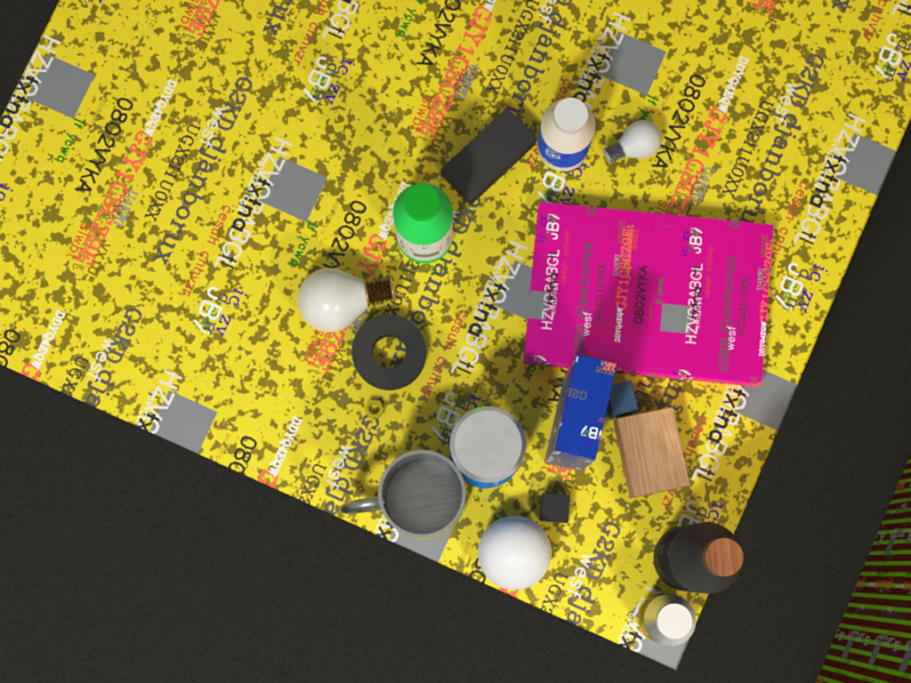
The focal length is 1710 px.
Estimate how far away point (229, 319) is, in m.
1.613
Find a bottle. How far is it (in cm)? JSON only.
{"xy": [423, 222], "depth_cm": 148.9}
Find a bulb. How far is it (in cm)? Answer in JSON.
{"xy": [635, 142], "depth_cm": 160.2}
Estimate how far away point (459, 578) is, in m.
2.477
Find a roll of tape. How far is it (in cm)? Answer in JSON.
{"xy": [380, 332], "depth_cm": 159.3}
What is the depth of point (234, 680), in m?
2.458
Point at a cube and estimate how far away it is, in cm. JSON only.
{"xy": [555, 508], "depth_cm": 156.5}
